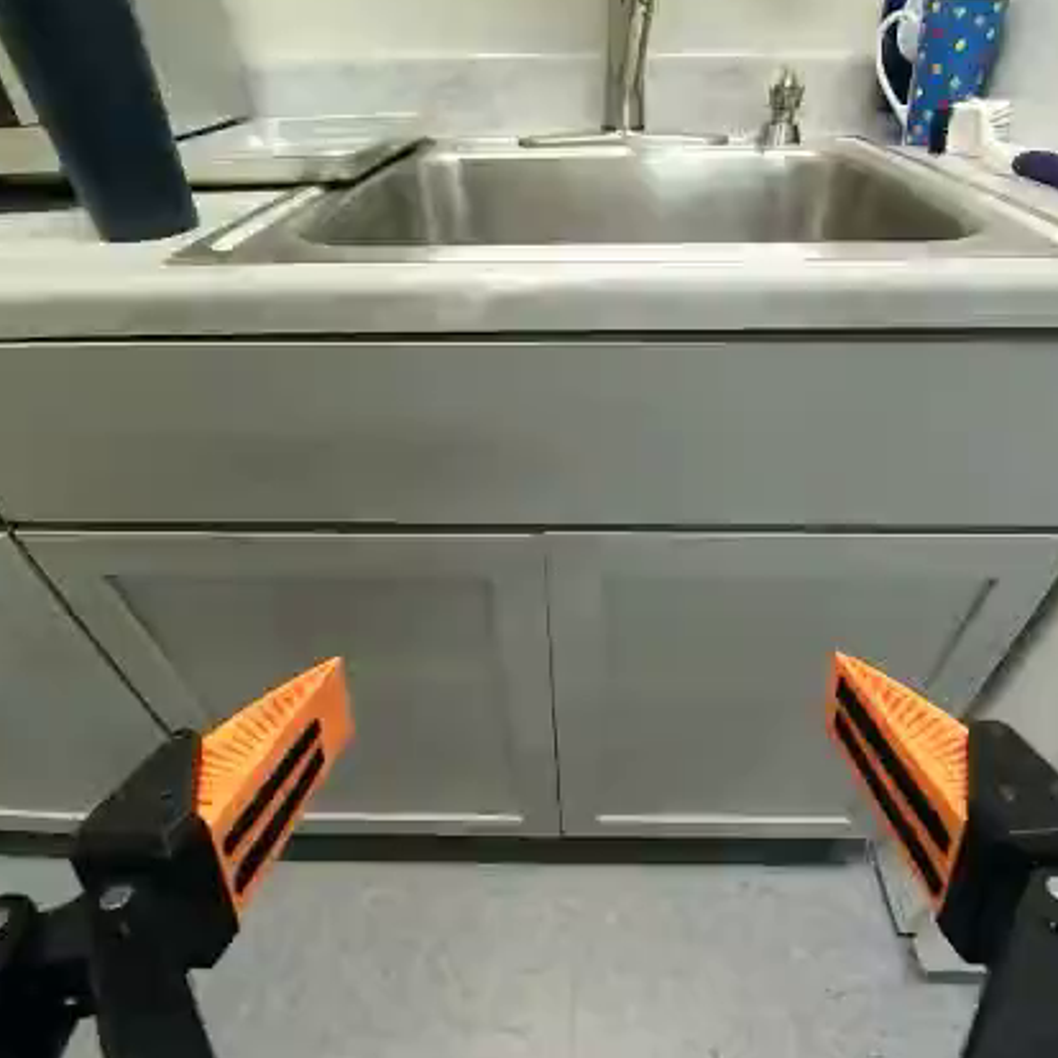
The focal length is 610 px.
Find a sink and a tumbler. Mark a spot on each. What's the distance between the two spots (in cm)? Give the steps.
Sink: at (640, 208), depth ≈ 76.0 cm
Tumbler: at (90, 98), depth ≈ 39.4 cm
Difference in the image plane ≈ 41.4 cm
Depth difference = 76.0 − 39.4 = 36.6 cm
Straight-line distance = √(difference in the image plane² + depth difference²) = √(41.4² + 36.6²) = 55.3 cm
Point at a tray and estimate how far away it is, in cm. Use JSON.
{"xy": [307, 162], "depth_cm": 59.0}
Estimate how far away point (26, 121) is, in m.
0.491
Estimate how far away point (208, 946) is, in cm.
11.8
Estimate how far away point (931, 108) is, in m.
0.684
